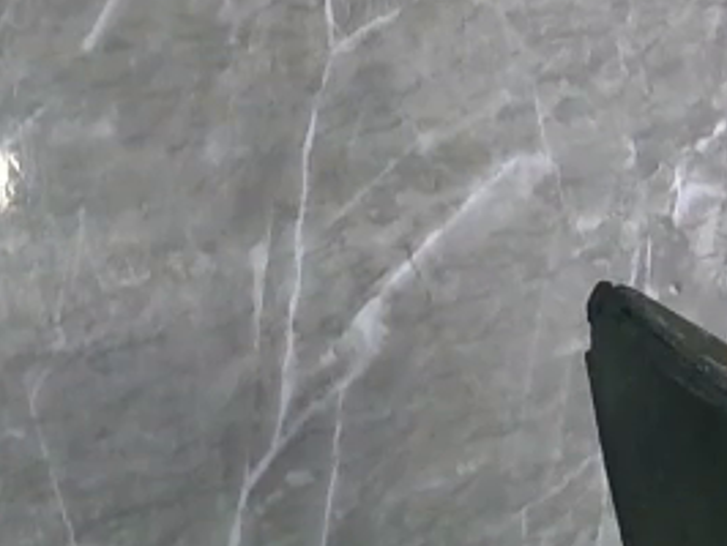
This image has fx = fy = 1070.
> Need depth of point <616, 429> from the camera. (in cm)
approx. 13.8 cm
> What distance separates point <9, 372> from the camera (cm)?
approx. 32.8 cm
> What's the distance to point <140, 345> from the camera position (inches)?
approx. 13.4 in
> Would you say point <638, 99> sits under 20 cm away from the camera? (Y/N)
N
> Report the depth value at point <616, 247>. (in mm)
approx. 398 mm
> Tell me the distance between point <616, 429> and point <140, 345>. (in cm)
approx. 22.8 cm
